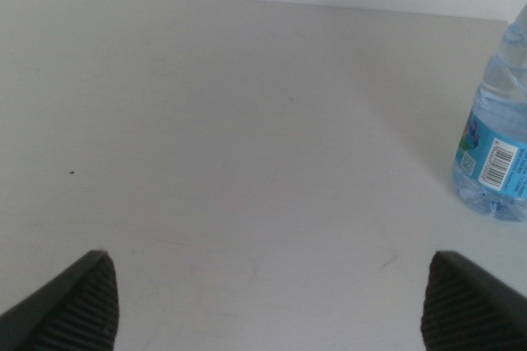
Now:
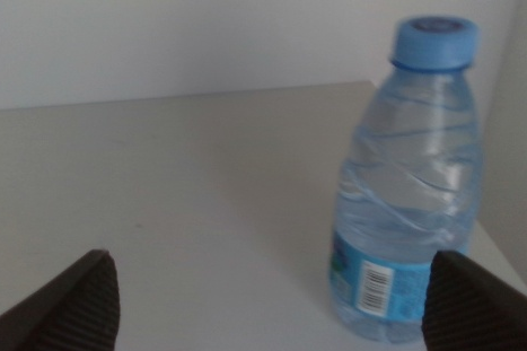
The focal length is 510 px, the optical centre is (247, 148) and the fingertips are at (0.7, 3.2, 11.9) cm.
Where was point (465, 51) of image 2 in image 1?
out of view
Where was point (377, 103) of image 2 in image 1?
out of view
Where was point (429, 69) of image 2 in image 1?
out of view
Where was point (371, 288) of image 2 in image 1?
[496, 163]
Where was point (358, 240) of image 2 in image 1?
[492, 121]
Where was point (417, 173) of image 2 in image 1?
out of view
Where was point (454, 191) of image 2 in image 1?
out of view
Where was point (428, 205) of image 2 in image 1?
out of view
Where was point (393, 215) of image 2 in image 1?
out of view
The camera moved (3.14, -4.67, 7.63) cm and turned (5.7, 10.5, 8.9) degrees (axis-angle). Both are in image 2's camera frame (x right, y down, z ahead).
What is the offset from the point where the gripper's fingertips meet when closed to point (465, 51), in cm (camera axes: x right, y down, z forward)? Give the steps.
Same point in image 1: out of view, so can't triangulate
Depth ≈ 20.4 cm
Right of the camera = (x - centre x) · depth / focal length = (465 - 247) · 20.4 / 510 = 8.7 cm
Down from the camera = (y - centre y) · depth / focal length = (51 - 148) · 20.4 / 510 = -3.9 cm
From the fingertips = (right, down, depth) - fingertips = (8.7, -3.9, 20.4) - (0.7, 3.2, 11.9) = (8.0, -7.1, 8.5) cm
Is that point where the fingertips would close? no
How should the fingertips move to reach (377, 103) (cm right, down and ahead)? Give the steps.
Same point in image 1: out of view, so can't triangulate
Depth ≈ 23.7 cm
Right of the camera = (x - centre x) · depth / focal length = (377 - 247) · 23.7 / 510 = 6.0 cm
Down from the camera = (y - centre y) · depth / focal length = (103 - 148) · 23.7 / 510 = -2.1 cm
From the fingertips = (right, down, depth) - fingertips = (6.0, -2.1, 23.7) - (0.7, 3.2, 11.9) = (5.3, -5.3, 11.8) cm
Is that point where the fingertips would close? no
